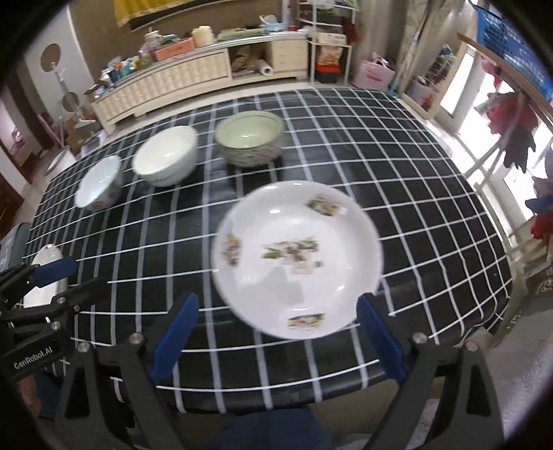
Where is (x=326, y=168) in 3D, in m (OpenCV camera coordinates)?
(0.075, -0.103, 0.310)

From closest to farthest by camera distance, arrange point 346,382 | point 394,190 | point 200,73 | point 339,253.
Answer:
point 346,382 < point 339,253 < point 394,190 < point 200,73

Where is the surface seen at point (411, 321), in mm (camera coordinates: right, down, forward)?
(159, 103, 197)

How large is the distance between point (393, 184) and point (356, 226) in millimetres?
130

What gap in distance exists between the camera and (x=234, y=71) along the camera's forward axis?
1279mm

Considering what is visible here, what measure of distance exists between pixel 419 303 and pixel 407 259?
6.0 cm

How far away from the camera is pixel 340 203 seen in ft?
0.800

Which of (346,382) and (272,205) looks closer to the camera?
(346,382)

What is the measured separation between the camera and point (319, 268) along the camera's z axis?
0.759 feet

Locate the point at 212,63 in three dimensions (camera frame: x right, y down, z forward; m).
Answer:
(-0.461, -1.219, 1.090)

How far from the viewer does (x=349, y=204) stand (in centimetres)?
23.7

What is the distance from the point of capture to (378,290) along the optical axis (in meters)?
0.220

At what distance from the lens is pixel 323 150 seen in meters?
0.330

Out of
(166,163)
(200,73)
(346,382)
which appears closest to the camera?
(346,382)

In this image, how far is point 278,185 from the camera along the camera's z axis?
25.3 centimetres

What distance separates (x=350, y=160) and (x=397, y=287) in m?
0.211

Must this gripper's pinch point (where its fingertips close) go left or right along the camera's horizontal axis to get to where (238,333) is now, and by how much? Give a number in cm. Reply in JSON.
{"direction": "left", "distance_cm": 4.3}

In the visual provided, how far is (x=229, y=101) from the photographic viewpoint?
0.431 m

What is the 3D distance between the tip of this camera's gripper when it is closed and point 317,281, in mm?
106

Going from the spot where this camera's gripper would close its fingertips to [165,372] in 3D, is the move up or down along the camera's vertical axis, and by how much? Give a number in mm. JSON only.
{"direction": "down", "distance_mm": 20}

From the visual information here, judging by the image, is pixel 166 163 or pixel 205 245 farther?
pixel 166 163

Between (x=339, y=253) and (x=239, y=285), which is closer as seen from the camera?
(x=239, y=285)

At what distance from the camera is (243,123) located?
31.1cm

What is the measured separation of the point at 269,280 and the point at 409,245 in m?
0.190

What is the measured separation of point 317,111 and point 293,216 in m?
0.278

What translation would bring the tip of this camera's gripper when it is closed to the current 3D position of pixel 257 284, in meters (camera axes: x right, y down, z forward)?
(-0.023, 0.018, 0.097)

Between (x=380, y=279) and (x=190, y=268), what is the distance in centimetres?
23.2
